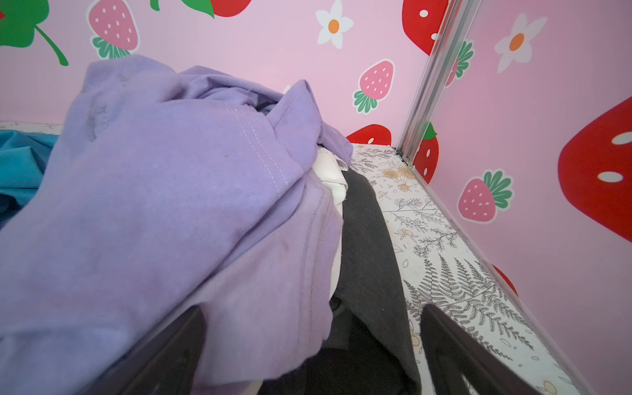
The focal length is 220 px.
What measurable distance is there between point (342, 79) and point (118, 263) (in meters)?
0.422

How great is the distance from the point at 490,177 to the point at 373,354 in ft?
0.966

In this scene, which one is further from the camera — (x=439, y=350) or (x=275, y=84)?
(x=275, y=84)

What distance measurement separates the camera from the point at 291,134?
0.156 meters

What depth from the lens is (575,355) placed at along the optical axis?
8.74 inches

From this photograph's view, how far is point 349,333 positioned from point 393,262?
0.248 feet

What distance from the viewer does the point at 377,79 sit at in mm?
426

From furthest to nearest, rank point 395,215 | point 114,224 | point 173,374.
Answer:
point 395,215 → point 114,224 → point 173,374

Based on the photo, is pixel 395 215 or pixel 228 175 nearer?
pixel 228 175

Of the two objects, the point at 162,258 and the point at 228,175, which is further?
the point at 228,175

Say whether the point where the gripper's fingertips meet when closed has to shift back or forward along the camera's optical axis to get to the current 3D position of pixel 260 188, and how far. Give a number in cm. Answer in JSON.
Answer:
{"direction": "forward", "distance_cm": 2.6}

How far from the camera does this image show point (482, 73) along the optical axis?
340 millimetres

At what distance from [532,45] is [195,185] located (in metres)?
0.403

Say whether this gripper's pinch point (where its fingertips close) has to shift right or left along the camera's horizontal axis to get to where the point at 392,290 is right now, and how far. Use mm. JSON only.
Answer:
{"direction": "right", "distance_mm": 69}

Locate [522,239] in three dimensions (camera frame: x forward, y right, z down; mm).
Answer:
(276, 263, 55)

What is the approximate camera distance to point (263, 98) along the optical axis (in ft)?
0.603

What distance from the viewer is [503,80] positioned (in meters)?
0.306

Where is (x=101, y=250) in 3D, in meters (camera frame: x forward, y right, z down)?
(0.093, -0.089, 0.023)

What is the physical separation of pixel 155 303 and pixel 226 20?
40.7 cm

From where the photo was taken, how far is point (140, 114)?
0.132m

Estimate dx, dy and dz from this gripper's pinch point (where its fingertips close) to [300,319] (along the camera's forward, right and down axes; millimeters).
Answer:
(12, -5, 7)

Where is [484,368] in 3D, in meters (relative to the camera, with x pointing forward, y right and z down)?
(0.061, 0.048, 0.046)

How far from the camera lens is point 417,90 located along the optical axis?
442mm

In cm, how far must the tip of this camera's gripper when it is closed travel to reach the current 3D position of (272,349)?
2.2

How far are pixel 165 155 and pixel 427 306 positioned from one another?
5.60 inches

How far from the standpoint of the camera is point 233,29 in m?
0.360

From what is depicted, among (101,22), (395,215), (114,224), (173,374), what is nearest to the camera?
(173,374)
